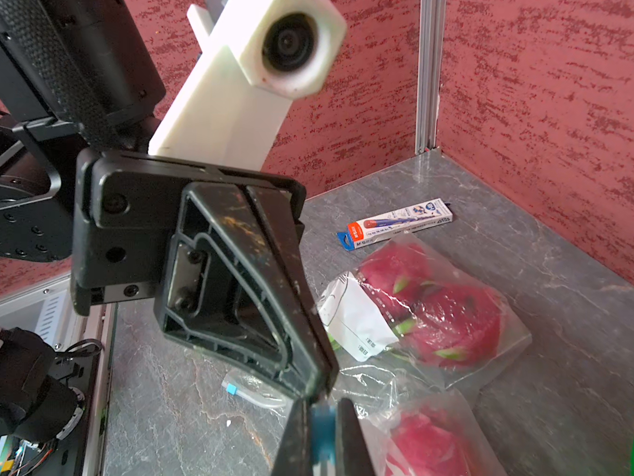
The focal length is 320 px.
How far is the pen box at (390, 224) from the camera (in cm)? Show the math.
Real size ~ 20.4 cm
Opposite edges: (339, 239), (449, 208)
Apparent size = sqrt((449 - 339)**2 + (239 - 208)**2) = 114 px
Depth = focal length * real size / apparent size = 320 * 20.4 / 114 = 57.3 cm
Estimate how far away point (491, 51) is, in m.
0.536
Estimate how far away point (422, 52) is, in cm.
65.2
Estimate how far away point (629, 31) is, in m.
0.355
